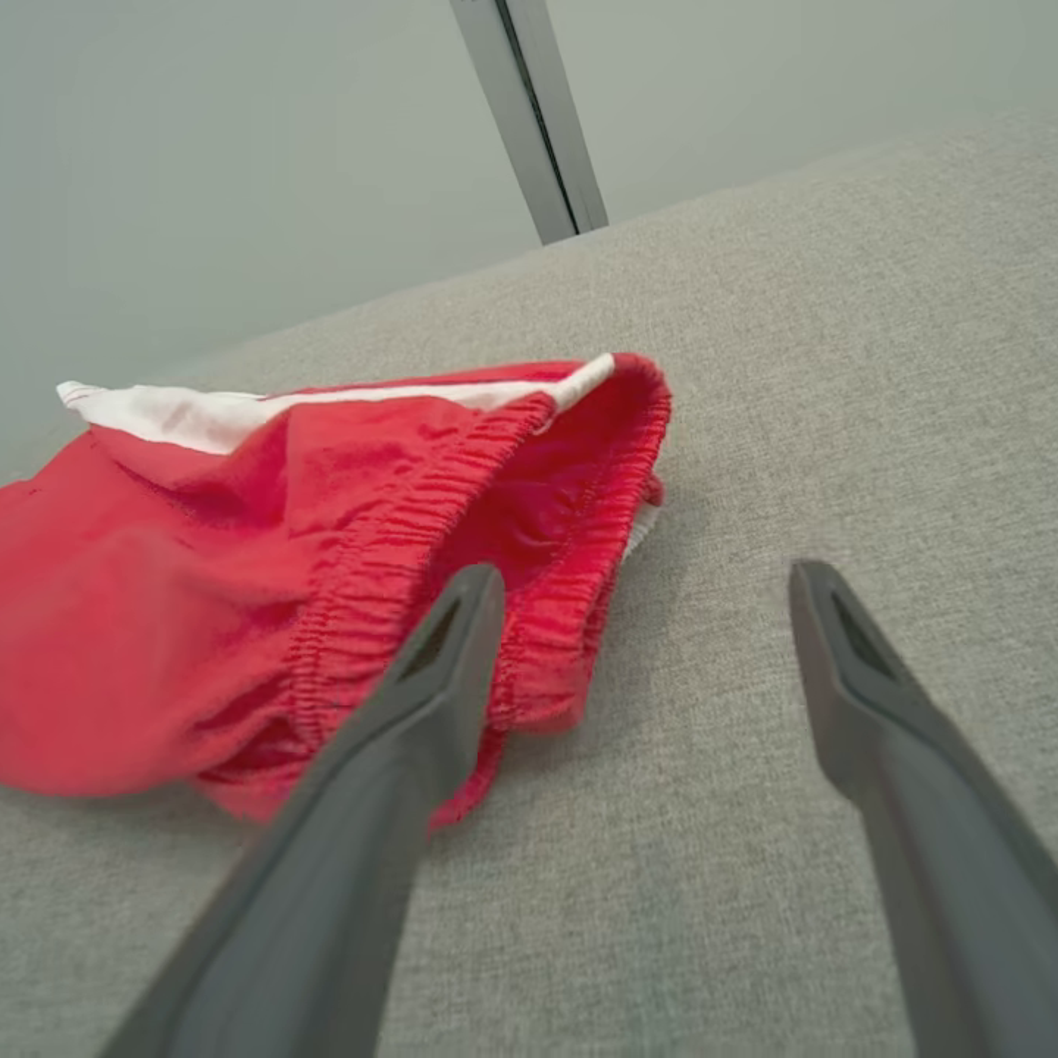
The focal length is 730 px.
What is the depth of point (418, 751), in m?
0.08
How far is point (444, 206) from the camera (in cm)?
72.1
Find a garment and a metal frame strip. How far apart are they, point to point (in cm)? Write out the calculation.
Garment: at (237, 588), depth ≈ 15.9 cm
Metal frame strip: at (531, 118), depth ≈ 67.2 cm
Difference across the image ≈ 39.9 cm
Depth difference = 67.2 - 15.9 = 51.3 cm
Total distance = √(difference across the image² + depth difference²) = √(39.9² + 51.3²) = 65.0 cm
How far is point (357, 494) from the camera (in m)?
0.16
